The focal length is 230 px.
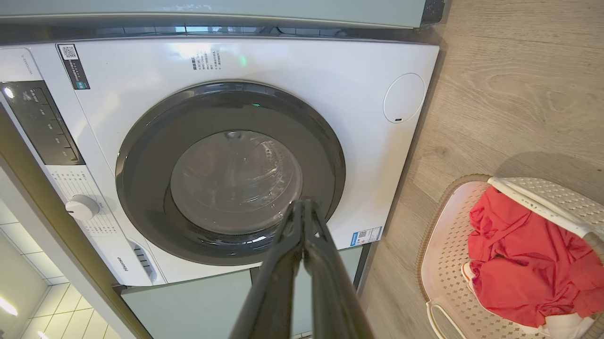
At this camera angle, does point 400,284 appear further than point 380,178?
Yes

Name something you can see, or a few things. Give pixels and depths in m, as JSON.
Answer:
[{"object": "basket", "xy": [443, 263], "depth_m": 0.465}]

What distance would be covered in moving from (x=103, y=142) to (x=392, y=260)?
2.867ft

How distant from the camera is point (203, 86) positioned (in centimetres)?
39.8

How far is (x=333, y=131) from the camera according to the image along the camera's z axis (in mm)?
496

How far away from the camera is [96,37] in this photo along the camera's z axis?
37.1 centimetres

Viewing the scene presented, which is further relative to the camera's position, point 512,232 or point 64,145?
point 64,145

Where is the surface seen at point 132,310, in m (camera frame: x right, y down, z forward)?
(-0.516, 0.443, 0.697)

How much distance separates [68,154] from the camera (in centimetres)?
42.9

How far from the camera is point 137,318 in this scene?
0.72 m

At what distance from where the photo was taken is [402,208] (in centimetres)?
72.5

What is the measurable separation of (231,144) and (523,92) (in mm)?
555

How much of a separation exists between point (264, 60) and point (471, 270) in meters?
0.57

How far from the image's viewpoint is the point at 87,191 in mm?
476

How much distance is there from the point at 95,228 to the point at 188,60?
1.453 ft

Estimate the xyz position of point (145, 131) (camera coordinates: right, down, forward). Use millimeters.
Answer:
(-282, -66, 422)

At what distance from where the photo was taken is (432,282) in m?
0.46

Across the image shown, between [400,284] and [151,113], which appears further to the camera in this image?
[400,284]
